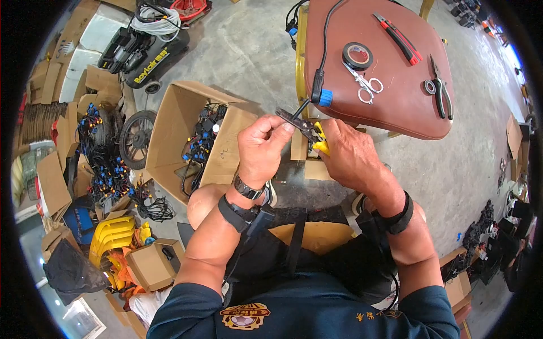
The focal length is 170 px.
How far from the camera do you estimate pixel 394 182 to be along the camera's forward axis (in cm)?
22.8

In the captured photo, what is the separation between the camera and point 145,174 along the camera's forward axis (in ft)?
2.931

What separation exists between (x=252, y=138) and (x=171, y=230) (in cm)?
115.5

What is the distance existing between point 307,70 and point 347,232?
0.460 m

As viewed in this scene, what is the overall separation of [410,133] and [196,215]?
49.4 cm

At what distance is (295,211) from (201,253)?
520 millimetres

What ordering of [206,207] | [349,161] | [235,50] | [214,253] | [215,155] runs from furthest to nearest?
[235,50] → [215,155] → [206,207] → [214,253] → [349,161]

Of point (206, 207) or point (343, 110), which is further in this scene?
point (206, 207)

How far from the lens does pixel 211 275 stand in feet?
0.871

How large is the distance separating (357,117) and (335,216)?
0.485 metres

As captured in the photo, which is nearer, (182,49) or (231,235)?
(231,235)

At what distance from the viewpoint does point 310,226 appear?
1.731 feet

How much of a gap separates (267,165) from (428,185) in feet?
3.007

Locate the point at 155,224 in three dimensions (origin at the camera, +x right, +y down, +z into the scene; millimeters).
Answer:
(-956, 414, 1087)

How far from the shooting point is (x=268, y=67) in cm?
72.1

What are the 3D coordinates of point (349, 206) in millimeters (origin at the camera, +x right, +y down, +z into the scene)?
(335, 159, 737)

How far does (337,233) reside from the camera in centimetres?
48.6

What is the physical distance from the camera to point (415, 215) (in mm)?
219

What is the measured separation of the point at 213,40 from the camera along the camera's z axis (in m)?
0.740

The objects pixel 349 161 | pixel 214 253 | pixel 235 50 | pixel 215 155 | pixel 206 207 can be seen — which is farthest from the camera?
pixel 235 50

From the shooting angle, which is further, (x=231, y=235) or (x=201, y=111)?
(x=201, y=111)

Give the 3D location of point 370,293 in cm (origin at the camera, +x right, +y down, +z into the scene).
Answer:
(23.7, 30.5, 30.9)

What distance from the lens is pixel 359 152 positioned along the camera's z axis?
239 millimetres
